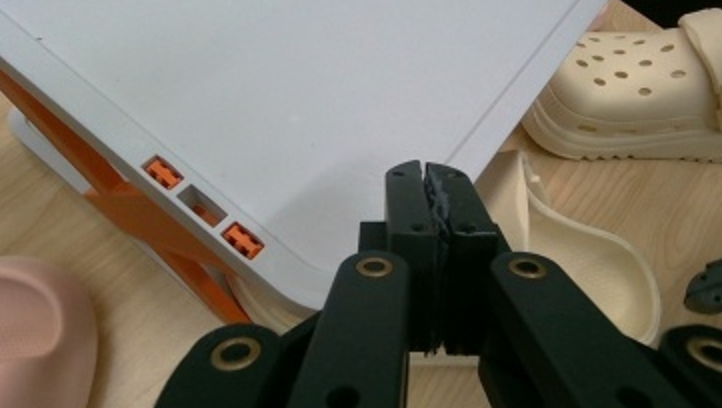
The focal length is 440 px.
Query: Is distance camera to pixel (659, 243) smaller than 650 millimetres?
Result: Yes.
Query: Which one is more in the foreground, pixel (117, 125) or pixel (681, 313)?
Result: pixel (117, 125)
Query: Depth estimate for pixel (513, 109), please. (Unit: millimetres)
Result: 168
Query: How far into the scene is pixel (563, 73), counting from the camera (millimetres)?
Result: 310
